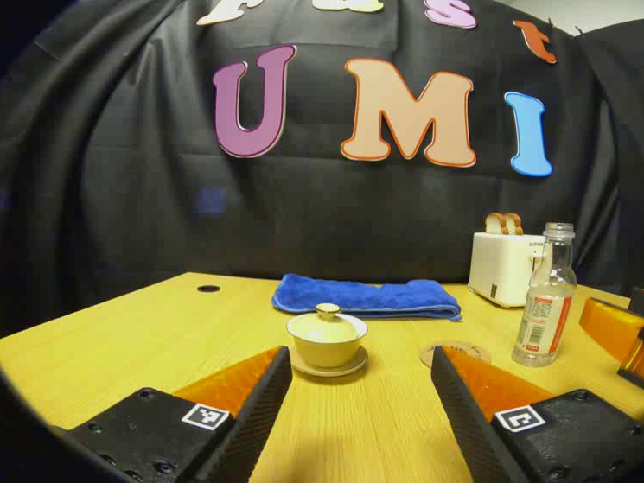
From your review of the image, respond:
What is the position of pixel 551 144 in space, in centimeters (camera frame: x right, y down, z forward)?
(64.6, -31.8, 54.2)

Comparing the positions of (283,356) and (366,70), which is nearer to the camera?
(283,356)

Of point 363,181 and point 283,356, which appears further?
point 363,181

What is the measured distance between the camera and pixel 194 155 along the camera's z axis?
0.647 m

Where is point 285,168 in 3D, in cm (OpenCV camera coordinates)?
(-8.8, -19.0, 62.1)

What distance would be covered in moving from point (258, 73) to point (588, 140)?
101.3 centimetres

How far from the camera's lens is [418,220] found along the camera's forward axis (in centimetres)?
61.2

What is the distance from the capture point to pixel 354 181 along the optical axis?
1.991 feet

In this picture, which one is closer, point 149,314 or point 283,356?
point 283,356

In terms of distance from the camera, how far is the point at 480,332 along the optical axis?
1.156 feet

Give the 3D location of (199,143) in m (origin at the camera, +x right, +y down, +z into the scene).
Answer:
(-0.334, -0.285, 0.642)

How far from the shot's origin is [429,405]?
0.646ft

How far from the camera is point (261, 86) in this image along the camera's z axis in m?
0.562

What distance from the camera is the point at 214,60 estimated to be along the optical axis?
59.9cm

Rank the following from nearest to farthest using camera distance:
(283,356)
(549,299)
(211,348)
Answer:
1. (283,356)
2. (549,299)
3. (211,348)

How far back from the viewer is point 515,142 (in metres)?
0.553

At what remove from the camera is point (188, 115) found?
63.2cm

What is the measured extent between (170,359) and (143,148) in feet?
2.180

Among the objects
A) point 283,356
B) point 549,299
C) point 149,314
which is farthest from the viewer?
point 149,314

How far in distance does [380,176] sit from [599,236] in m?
0.656

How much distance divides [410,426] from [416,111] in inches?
26.02

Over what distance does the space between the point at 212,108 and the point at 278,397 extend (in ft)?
2.477

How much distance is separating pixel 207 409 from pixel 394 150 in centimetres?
62.3
